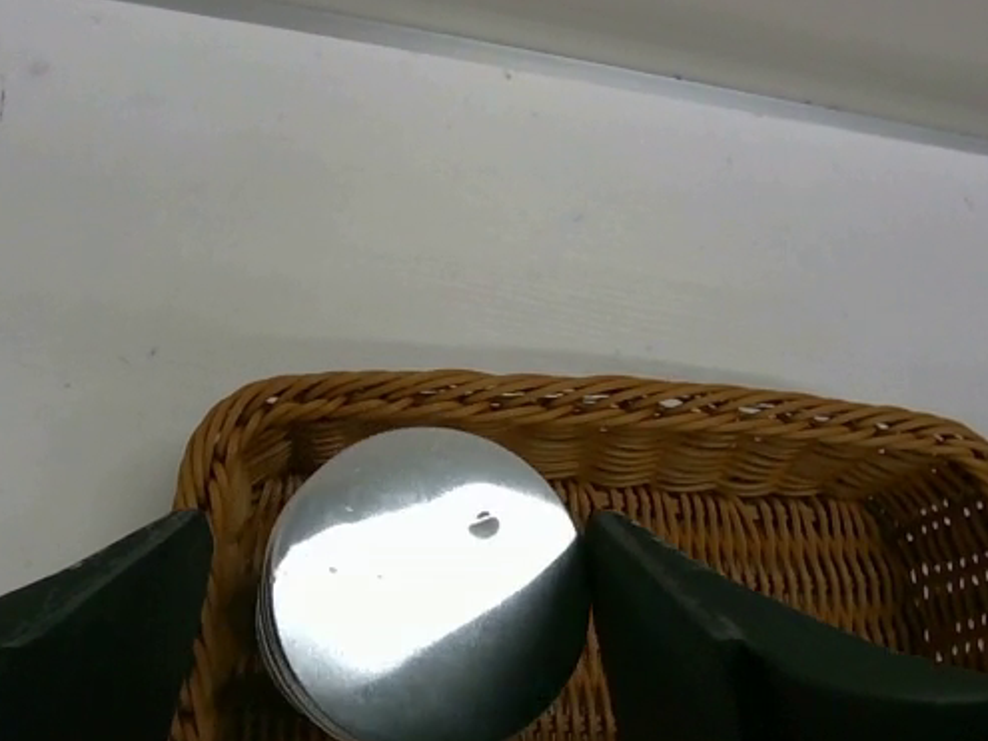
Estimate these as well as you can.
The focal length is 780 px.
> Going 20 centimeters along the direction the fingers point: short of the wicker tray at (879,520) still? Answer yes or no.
No.
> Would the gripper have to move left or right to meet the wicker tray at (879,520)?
Right.
